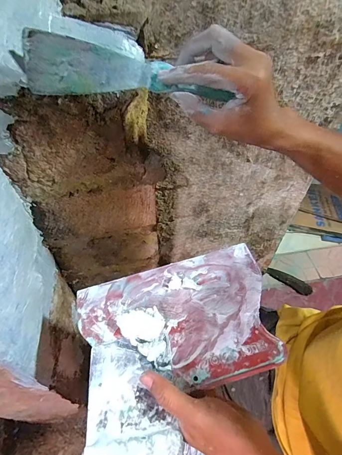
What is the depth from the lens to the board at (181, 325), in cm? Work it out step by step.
Edge pixels: (80, 333), (262, 281)
True size parallel to the image plane ≈ 20.2 cm
Apparent size = √((262 − 80)² + (333 − 281)²) = 189 px
Focal length ≈ 290 px
Depth = focal length × true size ÷ apparent size = 290 × 20.2 ÷ 189 = 31.0 cm
